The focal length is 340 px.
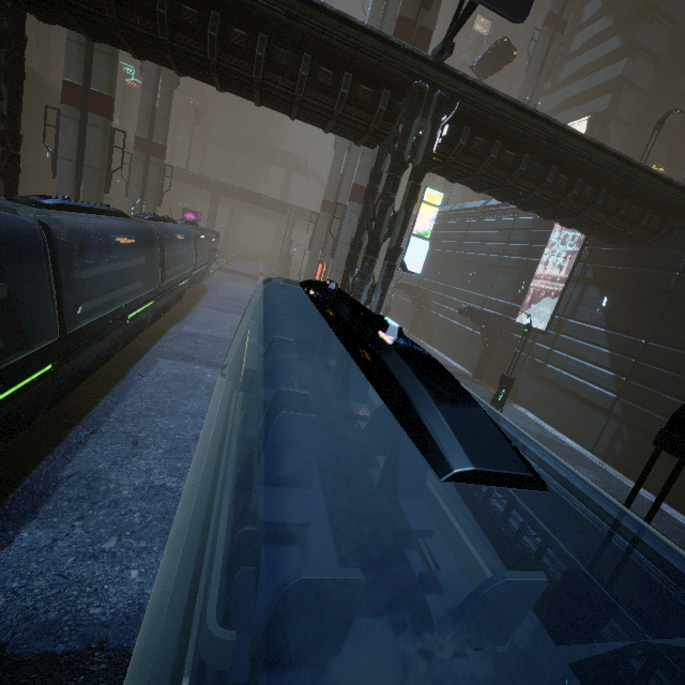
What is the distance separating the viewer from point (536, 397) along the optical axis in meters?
20.8

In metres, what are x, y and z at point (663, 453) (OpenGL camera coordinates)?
(13.43, -4.64, -14.35)

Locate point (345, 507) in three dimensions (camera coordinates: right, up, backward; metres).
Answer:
(0.03, -1.84, -3.81)

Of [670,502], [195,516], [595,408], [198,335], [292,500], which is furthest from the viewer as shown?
[198,335]

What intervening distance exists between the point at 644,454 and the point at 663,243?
960 centimetres

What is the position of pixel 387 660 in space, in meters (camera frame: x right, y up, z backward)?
(0.32, -2.27, -2.44)

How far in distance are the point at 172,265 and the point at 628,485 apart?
26776mm

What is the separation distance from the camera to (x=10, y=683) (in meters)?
4.81

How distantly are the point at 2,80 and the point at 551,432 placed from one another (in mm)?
27074

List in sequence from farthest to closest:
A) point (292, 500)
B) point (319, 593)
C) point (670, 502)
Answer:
point (670, 502) → point (292, 500) → point (319, 593)

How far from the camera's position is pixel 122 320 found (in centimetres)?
1242

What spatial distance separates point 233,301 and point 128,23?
24078 millimetres

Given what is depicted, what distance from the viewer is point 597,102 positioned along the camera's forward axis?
113ft

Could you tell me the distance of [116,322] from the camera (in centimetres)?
1169

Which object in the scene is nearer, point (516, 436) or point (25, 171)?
point (516, 436)

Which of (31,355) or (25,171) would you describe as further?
(25,171)

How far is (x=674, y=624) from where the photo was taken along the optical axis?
7.81m

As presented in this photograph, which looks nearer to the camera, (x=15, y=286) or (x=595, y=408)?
(x=15, y=286)

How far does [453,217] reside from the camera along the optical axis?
3497 cm

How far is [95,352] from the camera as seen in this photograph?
10.7m

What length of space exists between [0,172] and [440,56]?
1536 cm

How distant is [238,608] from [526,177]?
622 inches

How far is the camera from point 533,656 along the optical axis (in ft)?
16.6
